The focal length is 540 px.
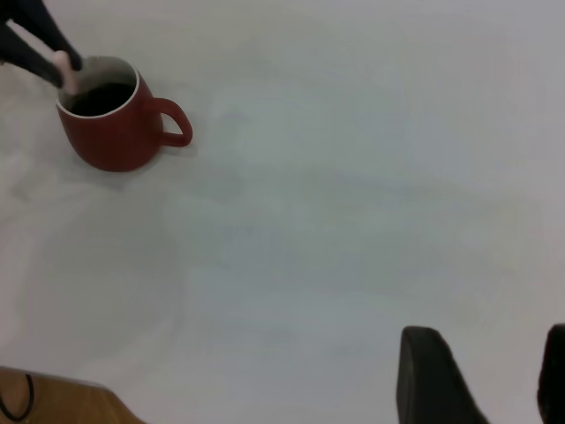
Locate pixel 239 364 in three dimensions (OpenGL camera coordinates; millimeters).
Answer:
(-34, -132, -479)

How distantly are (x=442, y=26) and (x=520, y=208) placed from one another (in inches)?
10.52

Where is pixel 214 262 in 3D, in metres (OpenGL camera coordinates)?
(-0.063, -0.045, -0.527)

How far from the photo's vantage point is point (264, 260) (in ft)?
1.732

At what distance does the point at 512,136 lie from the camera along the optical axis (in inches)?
23.65

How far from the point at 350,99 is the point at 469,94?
0.139 m

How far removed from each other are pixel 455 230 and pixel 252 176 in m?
0.217

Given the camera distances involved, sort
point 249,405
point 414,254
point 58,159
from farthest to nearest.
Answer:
point 58,159 > point 414,254 > point 249,405

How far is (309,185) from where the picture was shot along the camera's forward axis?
0.571 metres

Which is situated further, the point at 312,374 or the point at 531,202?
the point at 531,202

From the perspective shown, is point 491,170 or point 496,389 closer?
point 496,389

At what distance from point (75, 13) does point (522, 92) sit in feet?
1.839

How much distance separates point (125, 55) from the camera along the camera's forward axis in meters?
0.662

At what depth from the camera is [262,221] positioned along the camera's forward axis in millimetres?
550

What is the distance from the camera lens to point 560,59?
657 millimetres

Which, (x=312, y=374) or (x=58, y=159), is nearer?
(x=312, y=374)

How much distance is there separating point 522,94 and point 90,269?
51.5 cm

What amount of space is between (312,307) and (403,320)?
0.277ft

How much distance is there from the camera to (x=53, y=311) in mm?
504

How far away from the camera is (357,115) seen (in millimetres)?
616

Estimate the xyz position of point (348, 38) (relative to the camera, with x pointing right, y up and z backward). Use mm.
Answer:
(88, 223, -675)

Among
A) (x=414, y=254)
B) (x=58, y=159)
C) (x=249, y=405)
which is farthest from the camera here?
(x=58, y=159)

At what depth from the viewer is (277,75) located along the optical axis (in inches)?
25.41
